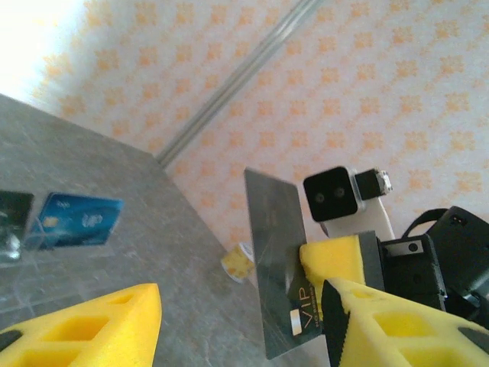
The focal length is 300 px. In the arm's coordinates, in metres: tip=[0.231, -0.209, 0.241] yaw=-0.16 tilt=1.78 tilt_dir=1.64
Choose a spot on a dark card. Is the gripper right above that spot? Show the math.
Dark card: at (276, 267)
Spot straight below the gripper: below the picture
Gap right in the picture ≈ 0.022 m
Gap up in the picture ≈ 0.057 m
Picture right, in the arm's axes = (cos(yaw), sin(yaw)) = (cos(-0.16), sin(-0.16)) = (0.987, -0.159)
Picture up, in the arm's axes = (-sin(yaw), cos(yaw)) = (0.159, 0.987)
Move = gap right × picture right + gap up × picture up = 0.022 × (0.987, -0.159) + 0.057 × (0.159, 0.987) = (0.031, 0.053) m
Goal = tip + move = (0.231, -0.209) + (0.031, 0.053) = (0.262, -0.156) m
Distance to move = √(0.031² + 0.053²) = 0.061 m
Lined up (within 0.02 m)? 0.061 ≥ 0.02, so no
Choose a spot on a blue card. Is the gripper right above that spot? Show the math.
Blue card: at (77, 222)
Spot straight below the gripper: below the picture
Gap right in the picture ≈ -0.095 m
Gap up in the picture ≈ 0.179 m
Picture right, in the arm's axes = (cos(yaw), sin(yaw)) = (cos(-0.16), sin(-0.16)) = (0.987, -0.159)
Picture up, in the arm's axes = (-sin(yaw), cos(yaw)) = (0.159, 0.987)
Move = gap right × picture right + gap up × picture up = -0.095 × (0.987, -0.159) + 0.179 × (0.159, 0.987) = (-0.065, 0.192) m
Goal = tip + move = (0.231, -0.209) + (-0.065, 0.192) = (0.166, -0.017) m
Distance to move = √((-0.065)² + 0.192²) = 0.203 m
Lined up (within 0.02 m)? 0.203 ≥ 0.02, so no
